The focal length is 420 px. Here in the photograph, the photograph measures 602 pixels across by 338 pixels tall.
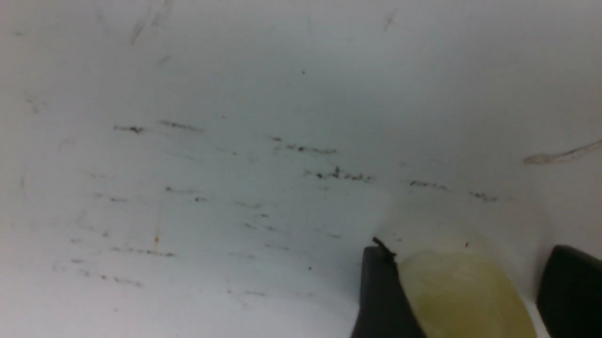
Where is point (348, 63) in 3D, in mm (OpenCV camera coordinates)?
(12, -30, 113)

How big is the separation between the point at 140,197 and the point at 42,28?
50 millimetres

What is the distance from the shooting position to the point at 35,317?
0.396 ft

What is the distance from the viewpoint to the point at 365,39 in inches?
4.44

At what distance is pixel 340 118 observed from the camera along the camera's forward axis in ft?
0.378

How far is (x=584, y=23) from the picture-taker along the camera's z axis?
0.113 m

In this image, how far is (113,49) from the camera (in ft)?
0.367

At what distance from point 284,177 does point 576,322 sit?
8.1cm

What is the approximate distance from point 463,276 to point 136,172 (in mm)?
93

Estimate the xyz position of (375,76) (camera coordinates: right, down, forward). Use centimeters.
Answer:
(1.9, -2.6, 11.4)

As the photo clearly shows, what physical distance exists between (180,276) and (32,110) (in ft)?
0.195

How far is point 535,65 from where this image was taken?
0.375ft

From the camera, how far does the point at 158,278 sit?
120 millimetres

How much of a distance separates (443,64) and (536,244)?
0.057m

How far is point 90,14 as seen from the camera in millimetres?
111

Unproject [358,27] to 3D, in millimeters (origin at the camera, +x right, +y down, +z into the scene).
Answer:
(15, -39, 112)

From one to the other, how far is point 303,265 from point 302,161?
3.0 cm

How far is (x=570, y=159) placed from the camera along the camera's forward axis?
0.118 m
